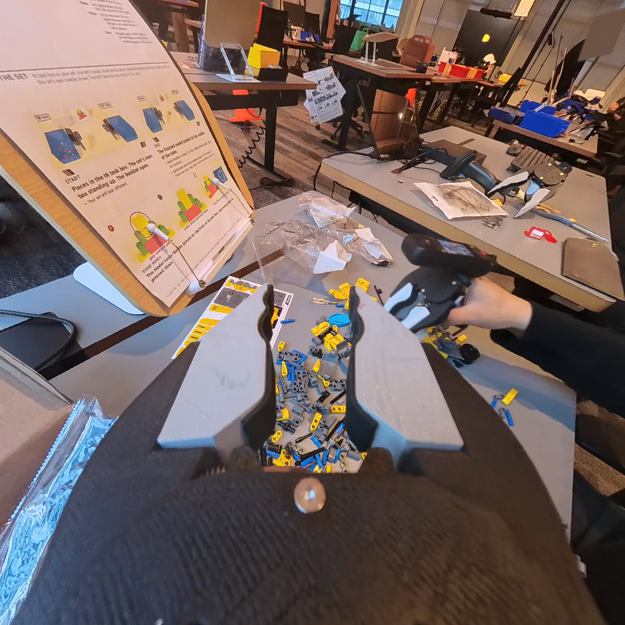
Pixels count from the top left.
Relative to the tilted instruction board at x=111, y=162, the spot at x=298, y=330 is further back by 15.3 centimeters.
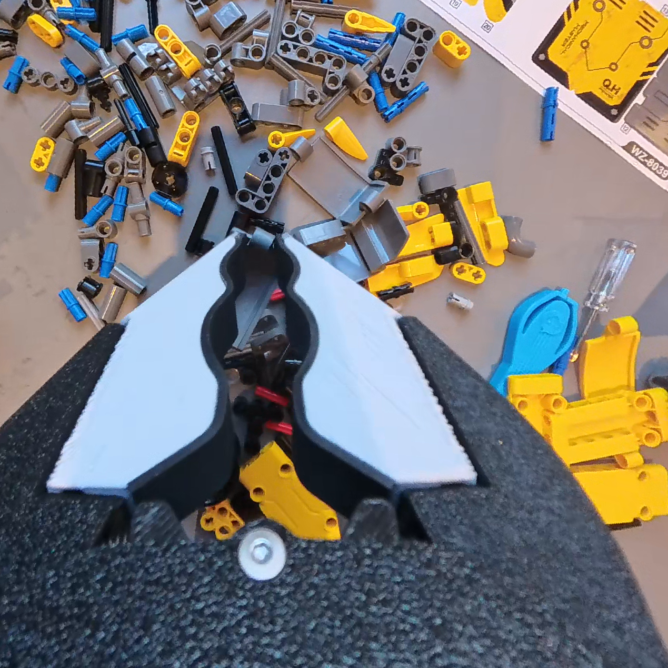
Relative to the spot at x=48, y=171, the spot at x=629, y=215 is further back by 6.4 centimeters.
